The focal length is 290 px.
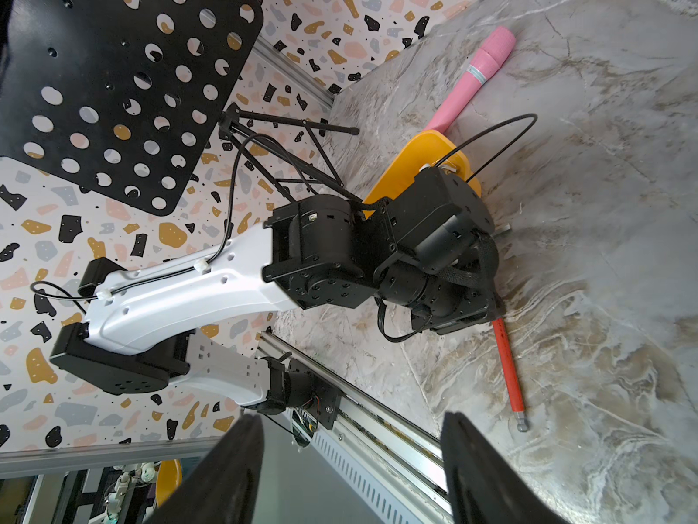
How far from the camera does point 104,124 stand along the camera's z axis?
464mm

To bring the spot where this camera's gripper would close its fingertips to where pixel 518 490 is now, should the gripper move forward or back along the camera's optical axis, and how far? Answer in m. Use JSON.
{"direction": "back", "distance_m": 0.033}

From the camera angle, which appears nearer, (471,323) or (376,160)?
(471,323)

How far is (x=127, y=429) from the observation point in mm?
693

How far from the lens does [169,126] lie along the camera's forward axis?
0.50 m

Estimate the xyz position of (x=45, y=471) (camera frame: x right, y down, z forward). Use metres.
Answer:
(-0.611, 0.393, 0.597)

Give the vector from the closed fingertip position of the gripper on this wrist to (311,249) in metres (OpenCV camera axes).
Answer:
(-0.030, -0.059, 0.119)

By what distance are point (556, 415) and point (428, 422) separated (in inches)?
6.36

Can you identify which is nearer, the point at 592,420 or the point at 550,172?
the point at 592,420

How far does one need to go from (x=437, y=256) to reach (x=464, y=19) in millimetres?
566

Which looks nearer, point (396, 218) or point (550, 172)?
point (396, 218)

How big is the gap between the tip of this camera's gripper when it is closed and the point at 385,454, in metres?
0.42

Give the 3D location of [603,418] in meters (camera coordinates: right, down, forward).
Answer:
(0.243, 0.140, 0.276)

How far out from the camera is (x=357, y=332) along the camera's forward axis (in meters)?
0.57

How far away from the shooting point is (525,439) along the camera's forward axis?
1.045 feet

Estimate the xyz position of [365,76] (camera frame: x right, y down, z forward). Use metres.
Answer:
(0.045, -0.477, 0.806)

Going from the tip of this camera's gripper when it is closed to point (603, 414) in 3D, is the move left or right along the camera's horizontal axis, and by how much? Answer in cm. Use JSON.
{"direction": "right", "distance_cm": 24.2}

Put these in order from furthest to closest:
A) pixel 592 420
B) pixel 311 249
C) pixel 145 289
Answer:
1. pixel 592 420
2. pixel 145 289
3. pixel 311 249

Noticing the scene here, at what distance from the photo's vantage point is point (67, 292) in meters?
0.61

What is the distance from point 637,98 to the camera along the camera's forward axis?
316mm

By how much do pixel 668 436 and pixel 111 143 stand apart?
76.7 centimetres

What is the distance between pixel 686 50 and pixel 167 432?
109.9 cm

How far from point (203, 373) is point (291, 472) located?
36.1 cm

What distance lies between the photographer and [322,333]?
65.8 cm

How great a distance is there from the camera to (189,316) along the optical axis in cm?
25.4

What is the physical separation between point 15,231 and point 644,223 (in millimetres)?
990

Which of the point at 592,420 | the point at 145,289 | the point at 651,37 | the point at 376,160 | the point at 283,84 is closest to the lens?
the point at 145,289
